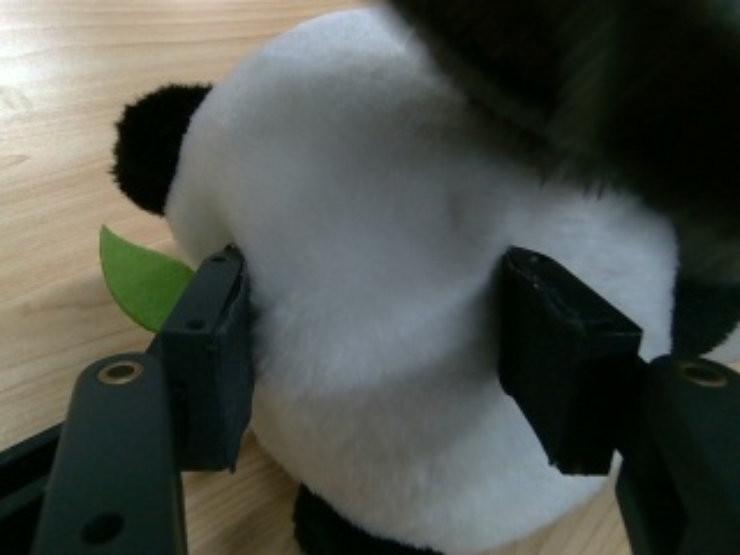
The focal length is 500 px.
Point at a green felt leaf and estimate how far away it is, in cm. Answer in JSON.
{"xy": [137, 276], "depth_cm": 16.1}
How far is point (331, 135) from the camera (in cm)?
8.7
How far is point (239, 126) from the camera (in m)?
0.09
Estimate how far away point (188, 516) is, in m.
0.13
